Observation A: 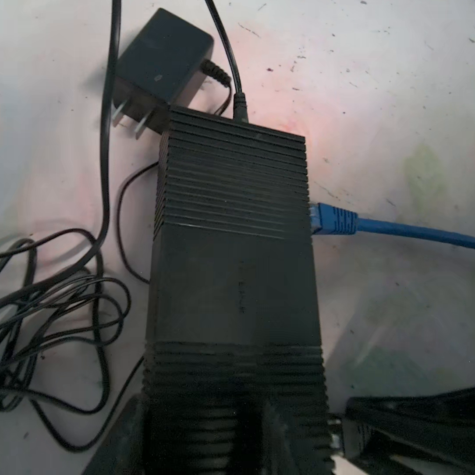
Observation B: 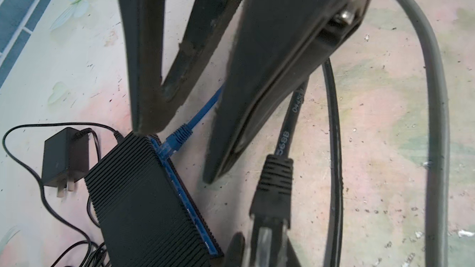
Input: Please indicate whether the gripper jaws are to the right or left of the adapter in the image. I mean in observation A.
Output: right
